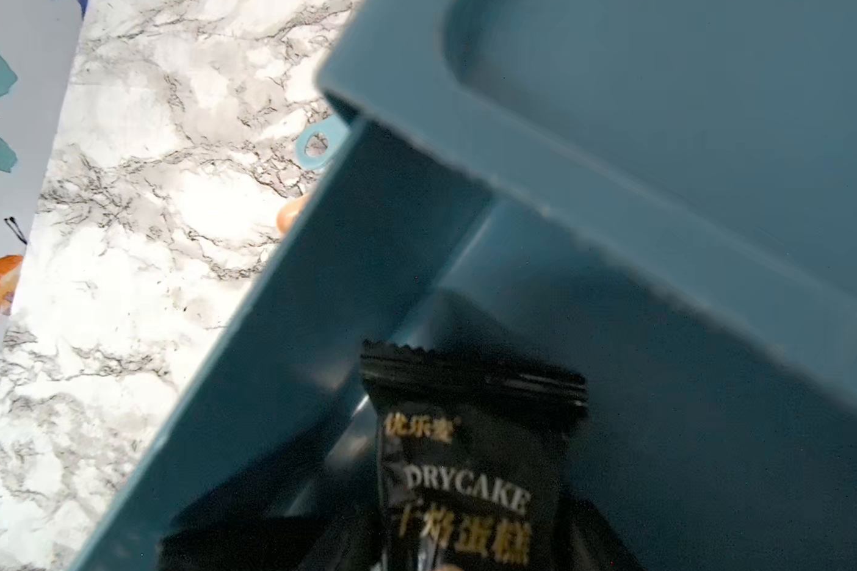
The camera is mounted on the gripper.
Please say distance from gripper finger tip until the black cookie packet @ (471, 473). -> 0.9in
